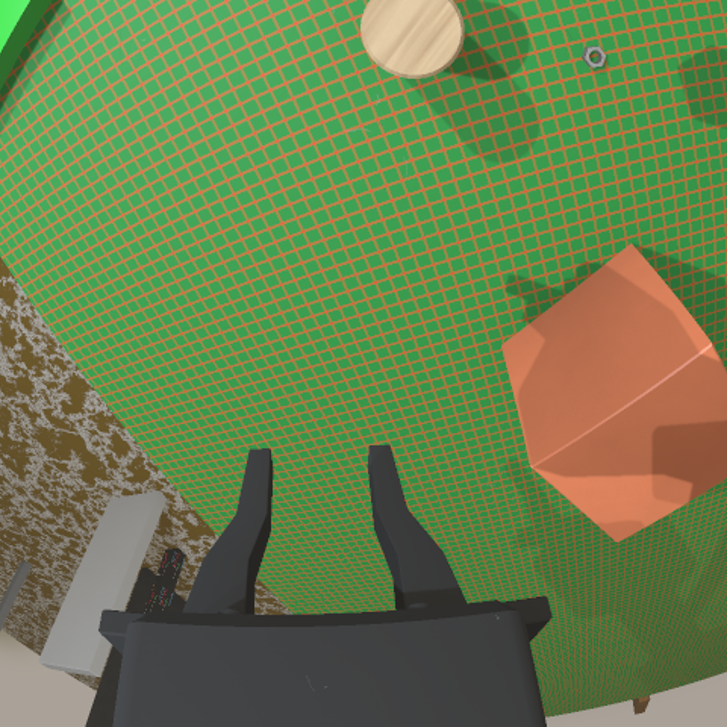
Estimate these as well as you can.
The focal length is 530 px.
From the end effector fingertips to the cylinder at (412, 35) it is 141 millimetres.
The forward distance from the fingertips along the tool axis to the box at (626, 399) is 44 millimetres.
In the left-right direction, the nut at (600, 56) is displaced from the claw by 133 millimetres right.
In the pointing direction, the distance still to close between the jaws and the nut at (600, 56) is 143 millimetres.
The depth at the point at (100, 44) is 216 millimetres.
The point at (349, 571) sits 462 millimetres from the camera.
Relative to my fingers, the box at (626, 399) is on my right.
